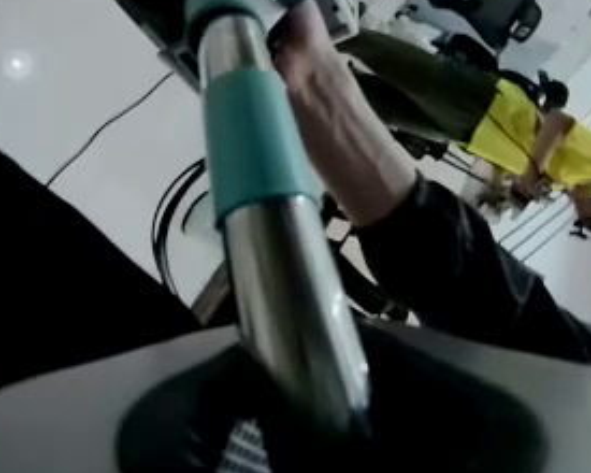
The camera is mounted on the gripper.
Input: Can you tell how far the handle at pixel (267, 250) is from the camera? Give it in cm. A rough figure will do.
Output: That's 9 cm.
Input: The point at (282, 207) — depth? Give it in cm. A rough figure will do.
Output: 9 cm from the camera.
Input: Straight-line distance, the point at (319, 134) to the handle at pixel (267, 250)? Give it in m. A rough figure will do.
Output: The distance is about 0.12 m.
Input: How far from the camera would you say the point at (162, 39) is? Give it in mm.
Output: 134 mm or so.
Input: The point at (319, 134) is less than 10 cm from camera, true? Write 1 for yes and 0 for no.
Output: 0
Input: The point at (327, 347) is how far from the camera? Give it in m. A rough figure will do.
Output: It's 0.08 m away.
